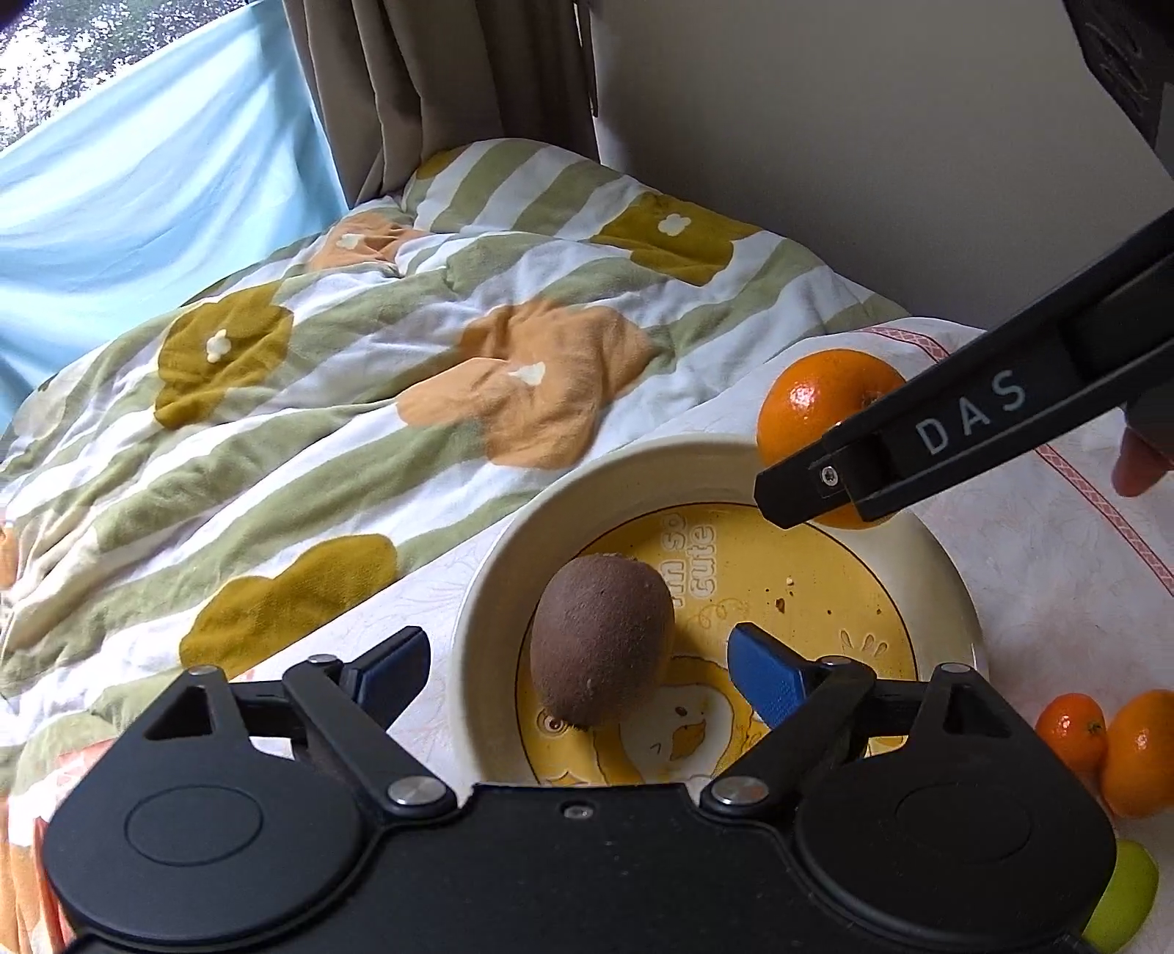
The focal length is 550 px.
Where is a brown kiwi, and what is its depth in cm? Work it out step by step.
Pixel: (600, 648)
Opposite edges: (593, 729), (607, 553)
Size in pixels = √((607 − 593)² + (729 − 553)²) = 177 px
Actual size ≈ 6.0 cm
Depth = focal length × actual size ÷ size in pixels = 550 × 6.0 ÷ 177 = 18.6 cm
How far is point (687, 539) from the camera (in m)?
0.23
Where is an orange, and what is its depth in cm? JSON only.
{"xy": [822, 401], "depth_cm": 14.3}
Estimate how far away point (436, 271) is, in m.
0.66
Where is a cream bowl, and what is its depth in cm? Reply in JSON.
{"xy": [500, 580], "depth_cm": 19.8}
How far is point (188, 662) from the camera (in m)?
0.41
